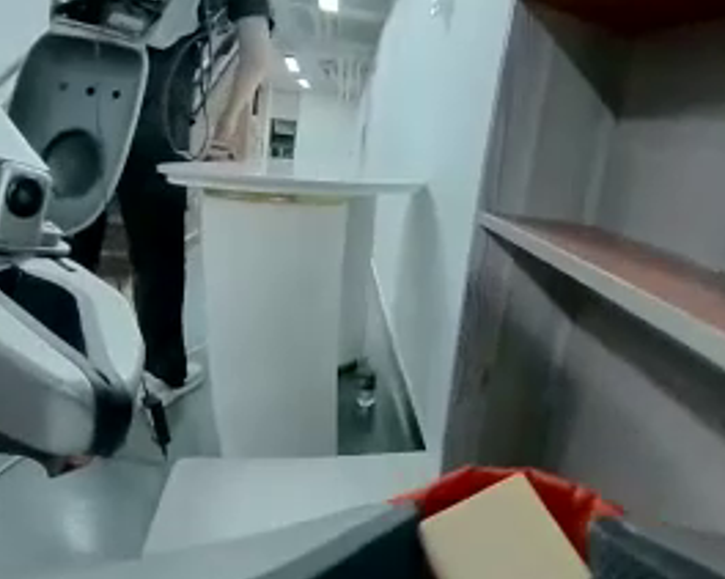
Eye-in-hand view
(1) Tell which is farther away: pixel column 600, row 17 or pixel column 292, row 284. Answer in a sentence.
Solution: I'd go with pixel column 292, row 284.
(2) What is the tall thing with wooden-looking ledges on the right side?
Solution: A shelving unit
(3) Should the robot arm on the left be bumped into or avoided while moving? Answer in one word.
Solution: Avoided
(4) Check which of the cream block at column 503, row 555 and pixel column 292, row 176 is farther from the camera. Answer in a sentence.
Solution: I think pixel column 292, row 176.
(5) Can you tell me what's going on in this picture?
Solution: A pale block is at the gripper in the foreground, with shelves on the right, a white robot on the left, and a person in dark trousers standing beside a white stand in a bright room.
